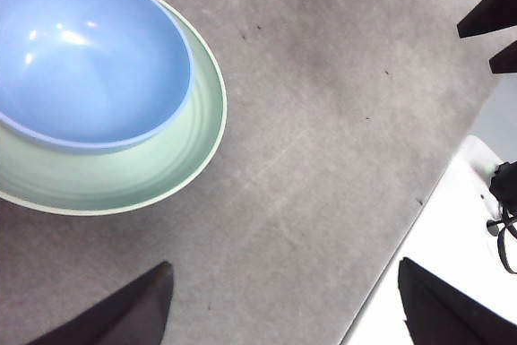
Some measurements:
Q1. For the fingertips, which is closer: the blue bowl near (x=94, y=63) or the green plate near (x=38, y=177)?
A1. green plate

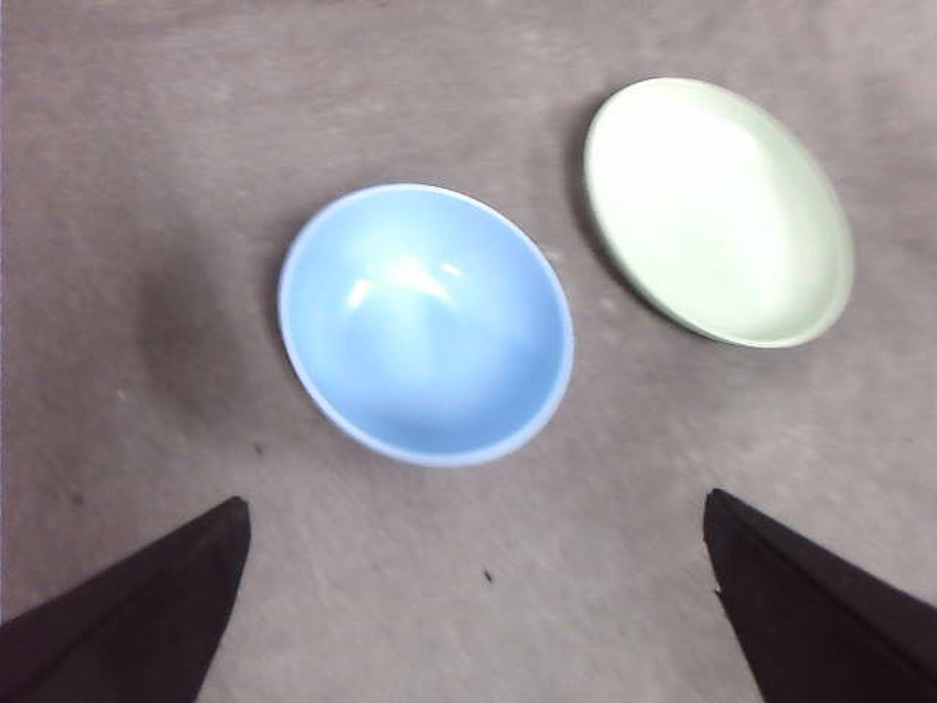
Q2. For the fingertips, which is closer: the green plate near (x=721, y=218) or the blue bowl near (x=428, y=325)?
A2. blue bowl

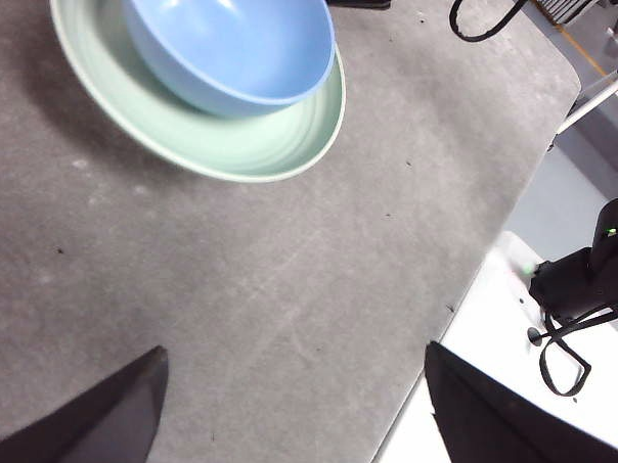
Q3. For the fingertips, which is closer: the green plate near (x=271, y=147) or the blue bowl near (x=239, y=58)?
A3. green plate

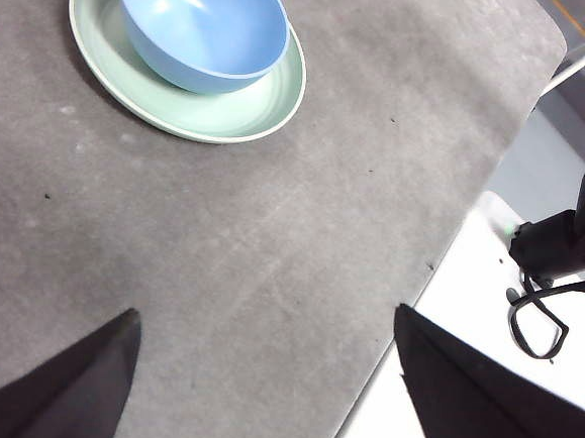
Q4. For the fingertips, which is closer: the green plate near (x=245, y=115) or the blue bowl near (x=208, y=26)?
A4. green plate

